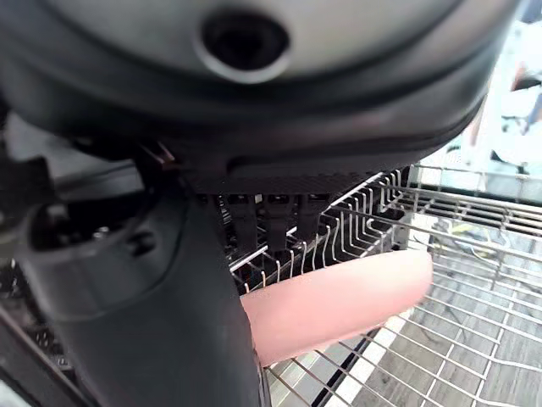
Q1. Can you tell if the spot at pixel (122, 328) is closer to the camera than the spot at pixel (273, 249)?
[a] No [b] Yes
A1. b

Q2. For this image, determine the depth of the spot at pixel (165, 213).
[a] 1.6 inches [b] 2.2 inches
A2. b

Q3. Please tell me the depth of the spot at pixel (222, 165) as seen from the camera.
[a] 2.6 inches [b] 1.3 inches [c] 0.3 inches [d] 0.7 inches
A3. a

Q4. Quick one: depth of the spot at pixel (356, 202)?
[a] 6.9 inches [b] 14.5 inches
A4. b

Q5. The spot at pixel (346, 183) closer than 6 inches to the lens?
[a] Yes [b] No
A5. a

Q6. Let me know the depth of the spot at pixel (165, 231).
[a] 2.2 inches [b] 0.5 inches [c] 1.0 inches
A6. a

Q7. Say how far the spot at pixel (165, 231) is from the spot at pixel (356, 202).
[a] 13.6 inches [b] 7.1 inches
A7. a

